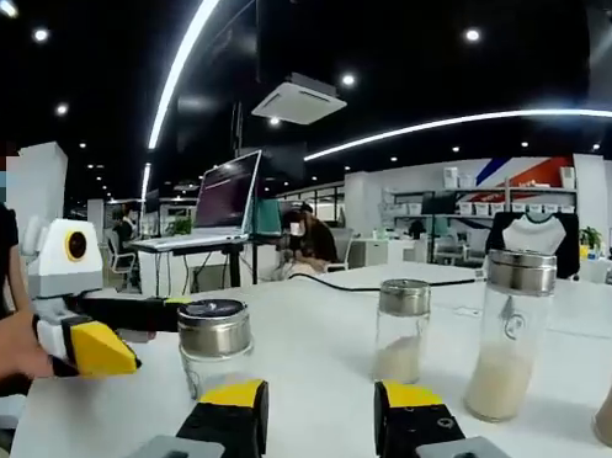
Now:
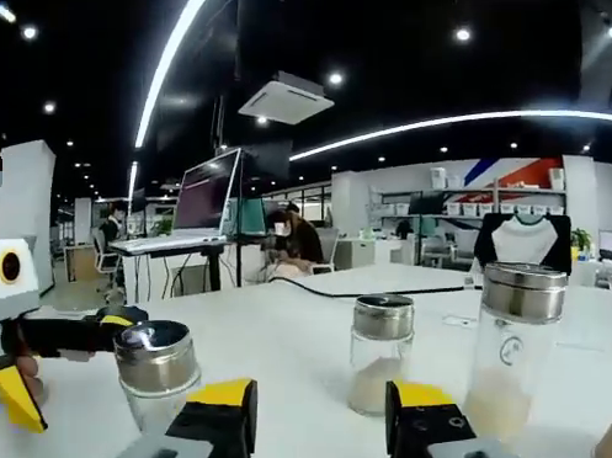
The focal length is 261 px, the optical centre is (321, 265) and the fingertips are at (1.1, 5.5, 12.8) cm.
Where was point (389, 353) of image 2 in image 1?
[409, 332]
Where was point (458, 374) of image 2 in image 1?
[468, 357]
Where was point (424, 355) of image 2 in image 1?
[437, 340]
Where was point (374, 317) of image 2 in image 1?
[397, 296]
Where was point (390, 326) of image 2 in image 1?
[411, 304]
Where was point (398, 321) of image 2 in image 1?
[417, 300]
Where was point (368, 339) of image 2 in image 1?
[392, 315]
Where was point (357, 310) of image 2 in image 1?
[382, 291]
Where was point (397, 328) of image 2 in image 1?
[416, 305]
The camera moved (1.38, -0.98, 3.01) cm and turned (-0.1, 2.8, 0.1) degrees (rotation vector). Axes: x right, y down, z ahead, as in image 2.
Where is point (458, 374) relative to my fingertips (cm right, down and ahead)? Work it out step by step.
Same point in image 1: (468, 357)
Lens distortion: too large to triangulate
Depth by eye ≈ 22.2 cm
Right of the camera ≈ 14.0 cm
Down from the camera ≈ 11.2 cm
Offset = (right, down, depth) − fingertips = (14.0, 11.2, 22.2) − (1.1, 5.5, 12.8) = (12.9, 5.7, 9.4) cm
If I closed now, would that point be between the fingertips? no
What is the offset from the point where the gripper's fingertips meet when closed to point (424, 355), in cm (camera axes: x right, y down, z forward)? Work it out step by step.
Same point in image 1: (437, 340)
Lens distortion: large, but it has little effect on this depth
With the camera's turn undone = (437, 340) rotated by (0.1, -2.8, -0.1) degrees = (422, 338)
Disparity in y = 338 − 355 = -17 px
Pixels from centre = 338 − 265 = 73 px
Depth = (focal length × move down − pixels from centre × move ahead) ÷ disparity = (261 × (-0.98) − 73 × 3.01) ÷ (-17) = (-255.78 − 219.73) ÷ (-17) = -475.51 ÷ (-17) = 28.0 cm
Right of the camera ≈ 12.3 cm
Down from the camera ≈ 10.7 cm
Offset = (right, down, depth) − fingertips = (12.3, 10.7, 28.0) − (1.1, 5.5, 12.8) = (11.2, 5.2, 15.2) cm
If I closed now, would that point be between the fingertips? no
